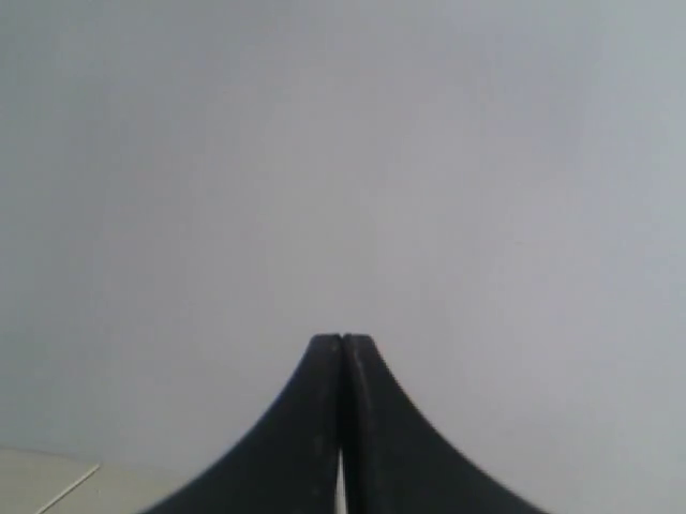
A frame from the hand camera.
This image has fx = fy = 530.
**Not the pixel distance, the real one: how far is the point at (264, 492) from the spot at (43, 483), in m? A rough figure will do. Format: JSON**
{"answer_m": 0.75}

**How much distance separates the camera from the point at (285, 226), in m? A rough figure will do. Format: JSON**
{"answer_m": 0.67}

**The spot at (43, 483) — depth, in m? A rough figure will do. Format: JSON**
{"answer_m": 0.66}

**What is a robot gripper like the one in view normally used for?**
It is used for grasping and holding objects so they can be moved.

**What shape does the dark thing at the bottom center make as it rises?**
A pointed triangle

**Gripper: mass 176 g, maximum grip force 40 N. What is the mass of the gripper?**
176 g

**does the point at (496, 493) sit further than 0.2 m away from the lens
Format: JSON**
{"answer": false}

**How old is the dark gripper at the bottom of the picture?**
The photo doesn't show its age, so I can't tell.

